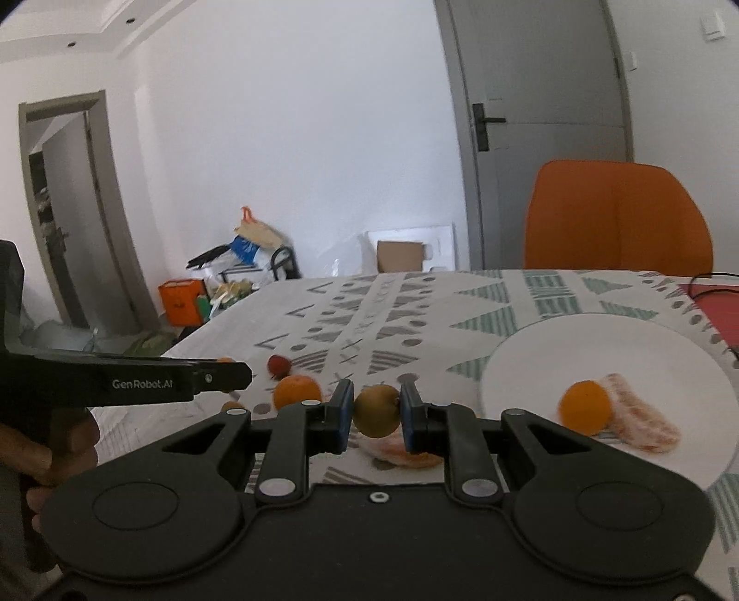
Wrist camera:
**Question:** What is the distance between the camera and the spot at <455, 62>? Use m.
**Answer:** 1.272

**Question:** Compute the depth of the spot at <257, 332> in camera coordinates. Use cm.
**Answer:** 43.3

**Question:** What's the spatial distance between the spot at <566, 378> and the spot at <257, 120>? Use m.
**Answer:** 1.983

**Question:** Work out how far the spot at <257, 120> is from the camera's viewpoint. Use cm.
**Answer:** 166.2

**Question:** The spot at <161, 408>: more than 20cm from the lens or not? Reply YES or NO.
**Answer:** YES.

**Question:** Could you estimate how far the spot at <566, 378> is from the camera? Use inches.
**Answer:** 9.6

